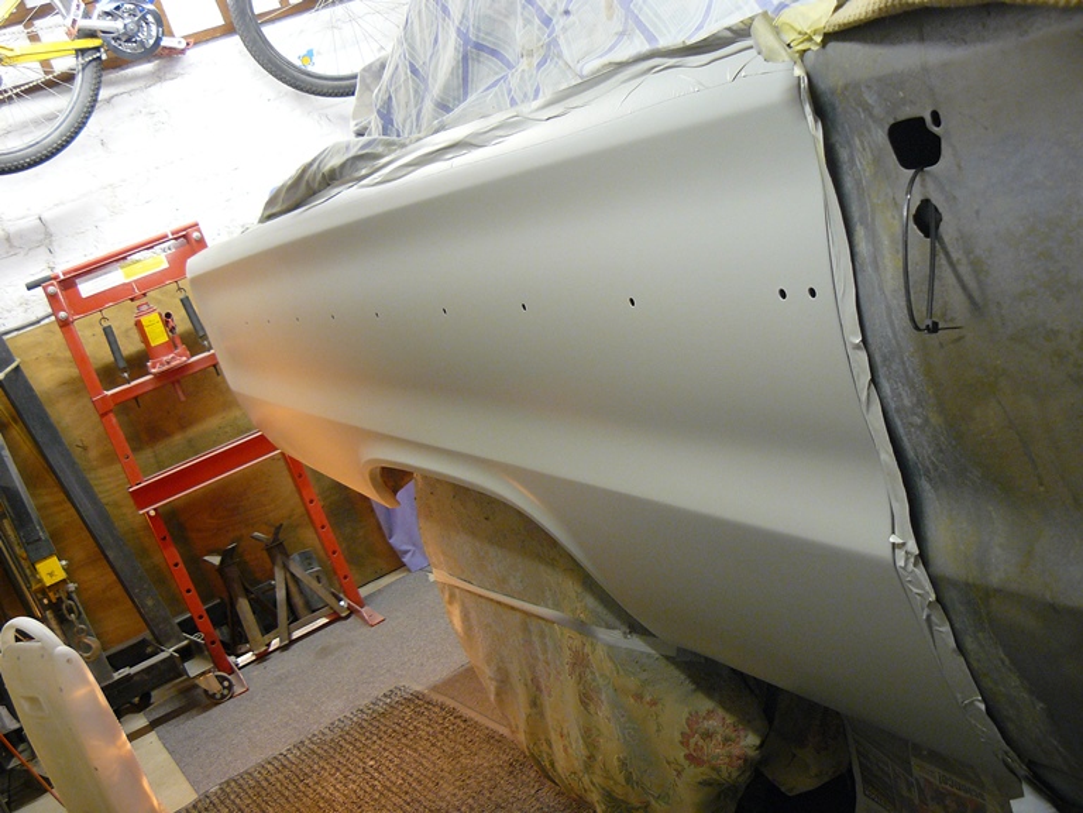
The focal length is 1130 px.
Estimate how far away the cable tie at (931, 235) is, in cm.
74.6
